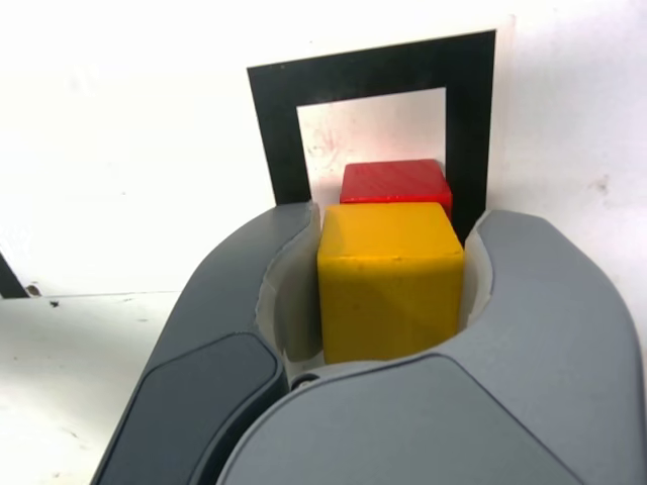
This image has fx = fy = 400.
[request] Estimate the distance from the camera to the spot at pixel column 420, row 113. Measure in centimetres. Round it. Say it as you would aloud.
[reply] Sixteen centimetres.
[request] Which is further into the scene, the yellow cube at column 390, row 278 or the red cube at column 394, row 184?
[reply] The red cube.
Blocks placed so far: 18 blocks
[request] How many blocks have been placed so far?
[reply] 18 blocks
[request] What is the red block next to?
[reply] The red block is next to the yellow block, just beyond it.
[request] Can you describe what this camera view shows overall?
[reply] A gray gripper reaches in from the bottom of the view, with a yellow block between its fingers. A red block is just beyond it, partly inside a black square outline on a white, slightly smudged surface.
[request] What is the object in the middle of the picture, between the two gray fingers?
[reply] A yellow block
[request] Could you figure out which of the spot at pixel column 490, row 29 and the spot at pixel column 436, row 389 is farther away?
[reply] The spot at pixel column 490, row 29.
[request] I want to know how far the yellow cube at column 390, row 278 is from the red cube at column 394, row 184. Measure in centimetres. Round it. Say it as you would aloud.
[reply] Five centimetres.
